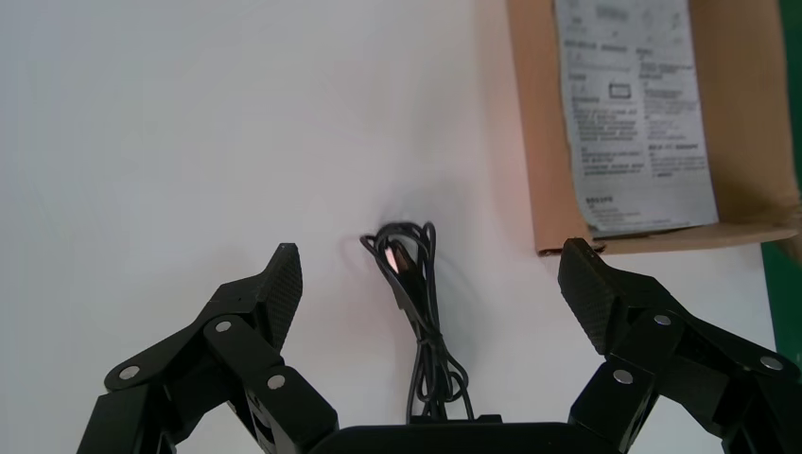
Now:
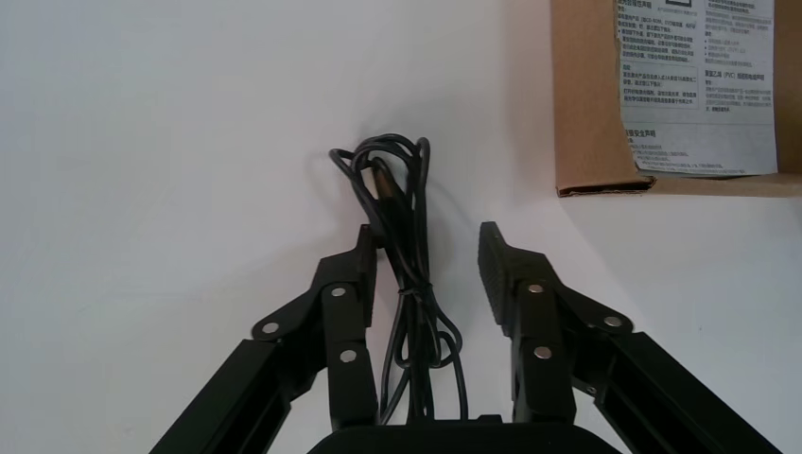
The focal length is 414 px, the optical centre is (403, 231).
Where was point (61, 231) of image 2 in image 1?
[166, 311]
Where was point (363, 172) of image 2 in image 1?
[386, 252]
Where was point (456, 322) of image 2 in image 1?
[462, 363]
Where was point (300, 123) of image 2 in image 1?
[335, 216]
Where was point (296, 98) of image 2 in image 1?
[331, 198]
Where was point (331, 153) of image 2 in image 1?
[361, 239]
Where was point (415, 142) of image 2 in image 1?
[422, 226]
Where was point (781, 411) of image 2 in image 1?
hidden
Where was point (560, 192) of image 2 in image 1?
[539, 253]
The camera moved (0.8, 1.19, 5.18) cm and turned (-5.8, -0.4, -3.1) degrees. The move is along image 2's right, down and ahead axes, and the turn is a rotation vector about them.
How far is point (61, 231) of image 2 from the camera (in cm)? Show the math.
In image 1: (166, 311)
Lens distortion: small
With the camera's turn undone = (166, 311) rotated by (5.8, 0.4, 3.1) degrees = (170, 255)
Shift in x = 170 − 61 = 109 px
Pixels from centre = 170 − 403 = -233 px
Depth = (focal length × move right − pixels from centre × move ahead) ÷ shift = (414 × 0.8 − (-233) × 5.18) ÷ 109 = (331.2 − (-1206.94)) ÷ 109 = 1538.14 ÷ 109 = 14.1 cm
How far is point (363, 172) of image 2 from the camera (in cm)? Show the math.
In image 1: (386, 252)
Lens distortion: small
With the camera's turn undone = (386, 252) rotated by (5.8, 0.4, 3.1) degrees = (389, 209)
Shift in y = 209 − 172 = 37 px
Pixels from centre = 209 − 231 = -22 px
Depth = (focal length × move down − pixels from centre × move ahead) ÷ shift = (414 × 1.19 − (-22) × 5.18) ÷ 37 = (492.66 − (-113.96)) ÷ 37 = 606.62 ÷ 37 = 16.4 cm
